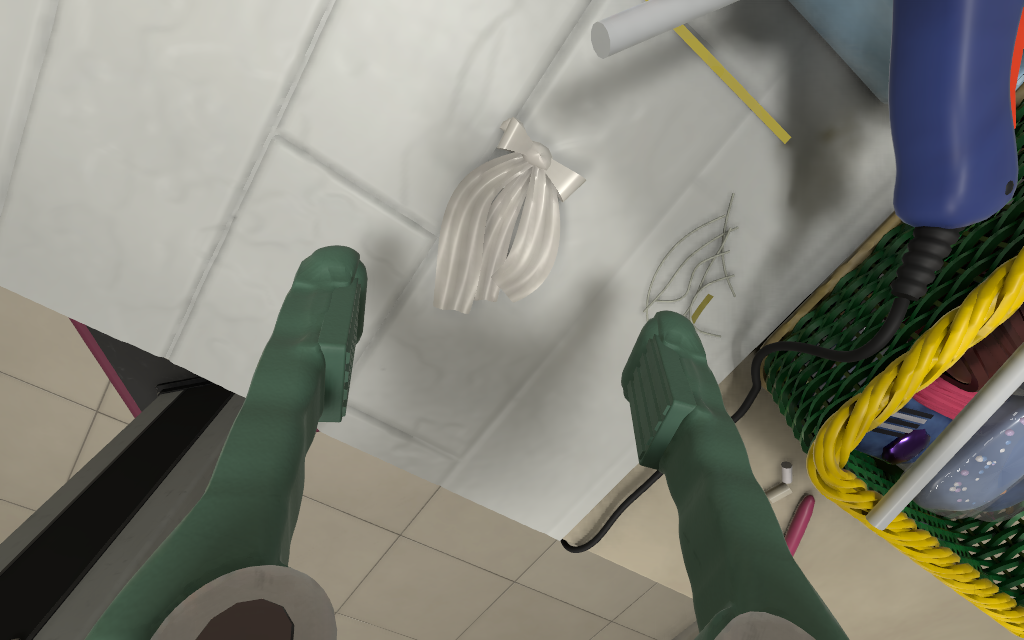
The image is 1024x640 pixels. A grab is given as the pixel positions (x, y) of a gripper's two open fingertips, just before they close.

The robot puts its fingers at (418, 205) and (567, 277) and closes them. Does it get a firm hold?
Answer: Yes

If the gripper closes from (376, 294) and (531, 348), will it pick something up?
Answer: No

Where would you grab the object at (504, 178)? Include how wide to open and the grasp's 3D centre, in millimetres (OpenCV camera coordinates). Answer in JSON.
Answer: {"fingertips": [[418, 205], [579, 247]], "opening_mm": 74, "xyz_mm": [-5, -41, 207]}

